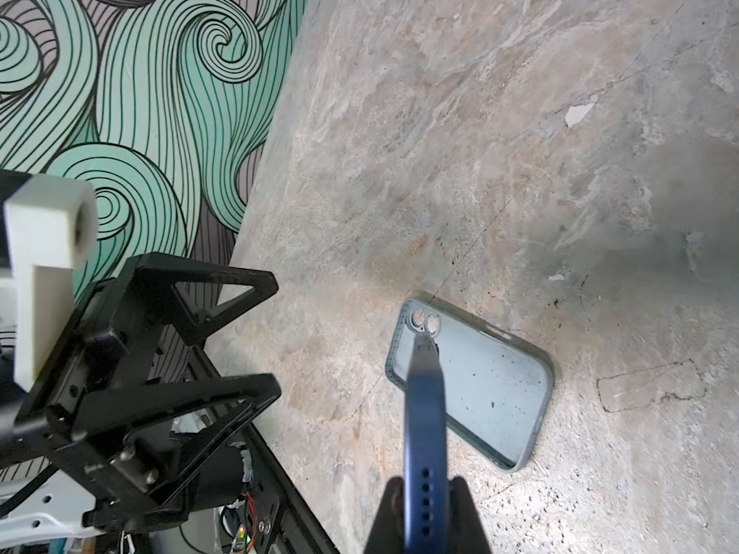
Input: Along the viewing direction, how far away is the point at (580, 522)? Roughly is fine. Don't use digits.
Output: twenty-two centimetres
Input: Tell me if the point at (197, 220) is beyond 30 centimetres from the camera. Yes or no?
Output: yes
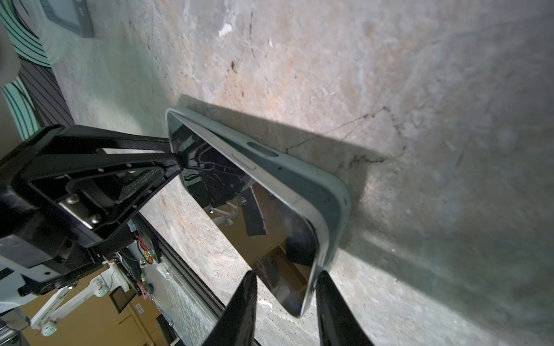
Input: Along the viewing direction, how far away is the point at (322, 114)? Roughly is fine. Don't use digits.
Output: nine centimetres
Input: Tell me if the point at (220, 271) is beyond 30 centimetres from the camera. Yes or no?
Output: no
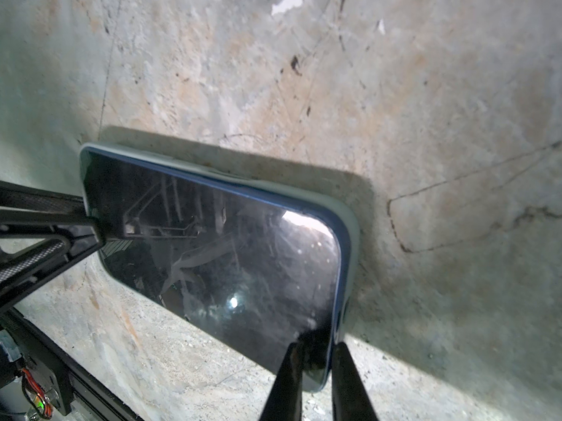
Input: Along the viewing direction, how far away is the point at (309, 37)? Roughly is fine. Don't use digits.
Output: eight centimetres
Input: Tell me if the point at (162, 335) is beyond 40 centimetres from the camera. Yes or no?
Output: no
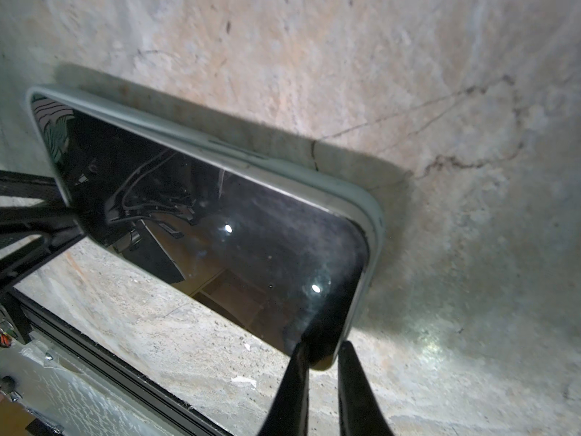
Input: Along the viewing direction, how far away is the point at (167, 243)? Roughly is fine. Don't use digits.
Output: eleven centimetres
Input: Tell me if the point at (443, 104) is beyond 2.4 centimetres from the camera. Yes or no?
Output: yes
